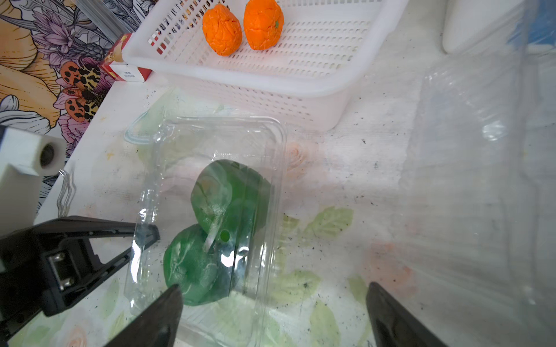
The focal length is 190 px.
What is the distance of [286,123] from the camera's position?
0.27 meters

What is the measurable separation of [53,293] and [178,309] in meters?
0.15

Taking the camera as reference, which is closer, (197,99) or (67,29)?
(197,99)

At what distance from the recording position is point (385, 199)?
0.19 meters

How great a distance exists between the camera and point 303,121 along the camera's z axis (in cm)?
22.7

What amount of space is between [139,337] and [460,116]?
290mm

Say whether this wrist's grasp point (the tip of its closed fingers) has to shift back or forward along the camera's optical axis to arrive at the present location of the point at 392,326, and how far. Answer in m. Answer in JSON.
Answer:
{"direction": "back", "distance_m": 0.021}

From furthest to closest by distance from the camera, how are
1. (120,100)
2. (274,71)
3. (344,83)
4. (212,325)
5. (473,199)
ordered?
1. (120,100)
2. (274,71)
3. (212,325)
4. (473,199)
5. (344,83)

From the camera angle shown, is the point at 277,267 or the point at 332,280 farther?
the point at 277,267

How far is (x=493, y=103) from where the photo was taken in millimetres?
191

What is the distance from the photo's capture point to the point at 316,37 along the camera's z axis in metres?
0.30

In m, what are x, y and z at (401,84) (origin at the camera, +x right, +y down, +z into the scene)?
(0.152, -0.106, 0.231)

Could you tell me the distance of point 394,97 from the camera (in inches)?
8.95

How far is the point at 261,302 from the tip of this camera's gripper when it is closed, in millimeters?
122

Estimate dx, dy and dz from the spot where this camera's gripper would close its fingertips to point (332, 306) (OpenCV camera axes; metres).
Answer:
(0.053, 0.056, 0.081)

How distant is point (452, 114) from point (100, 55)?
78.8cm

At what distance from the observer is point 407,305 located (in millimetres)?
159

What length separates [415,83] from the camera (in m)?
0.23

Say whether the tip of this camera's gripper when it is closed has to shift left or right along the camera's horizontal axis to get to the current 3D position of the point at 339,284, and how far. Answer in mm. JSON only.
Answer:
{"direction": "right", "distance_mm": 61}

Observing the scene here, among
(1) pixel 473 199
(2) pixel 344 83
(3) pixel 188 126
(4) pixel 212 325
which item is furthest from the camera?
(3) pixel 188 126

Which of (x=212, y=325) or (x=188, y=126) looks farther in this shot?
(x=188, y=126)

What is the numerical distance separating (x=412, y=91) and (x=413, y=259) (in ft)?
0.57

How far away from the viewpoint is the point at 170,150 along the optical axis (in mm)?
330

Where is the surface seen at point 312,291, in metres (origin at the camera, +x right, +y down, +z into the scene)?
(0.038, 0.098, 0.186)

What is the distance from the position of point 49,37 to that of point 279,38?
55.5 centimetres

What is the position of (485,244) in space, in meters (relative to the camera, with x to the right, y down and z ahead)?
(0.171, 0.048, 0.156)

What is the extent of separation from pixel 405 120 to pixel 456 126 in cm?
4.4
